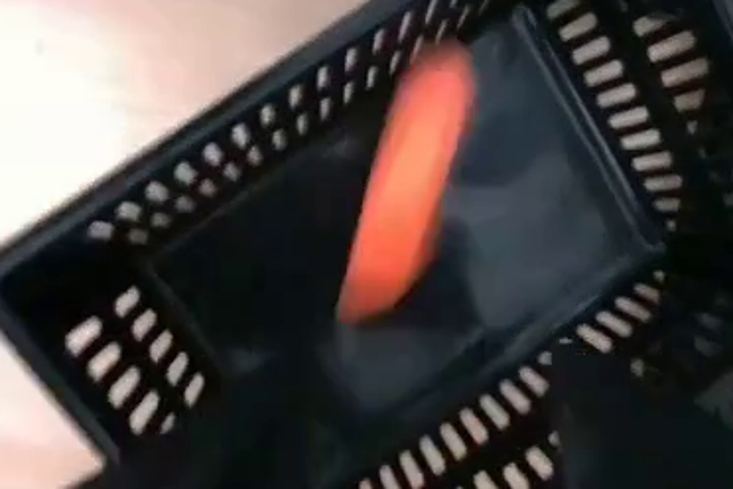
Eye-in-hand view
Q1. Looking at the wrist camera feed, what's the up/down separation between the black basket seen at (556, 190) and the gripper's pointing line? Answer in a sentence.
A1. It's 0.5 inches up.

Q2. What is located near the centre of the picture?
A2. It is an elongated, blurred orange object.

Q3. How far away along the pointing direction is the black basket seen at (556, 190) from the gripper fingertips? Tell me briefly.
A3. Around 3.1 inches forward.

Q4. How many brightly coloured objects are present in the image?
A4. One object.

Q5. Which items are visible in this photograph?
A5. A black basket with slotted sides, an elongated orange object, and a pale surface are visible.

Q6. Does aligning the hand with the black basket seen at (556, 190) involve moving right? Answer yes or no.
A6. Yes

